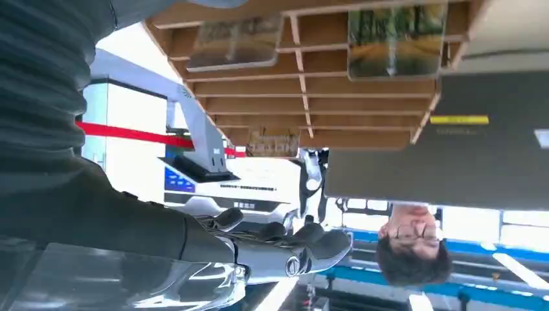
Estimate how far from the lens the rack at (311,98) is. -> 10.1 in.
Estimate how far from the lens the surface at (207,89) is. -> 9.8 in.
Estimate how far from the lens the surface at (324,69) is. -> 8.2 in.
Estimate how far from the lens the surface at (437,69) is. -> 6.7 in.
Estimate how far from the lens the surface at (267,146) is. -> 11.2 in.
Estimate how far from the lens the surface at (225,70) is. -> 9.0 in.
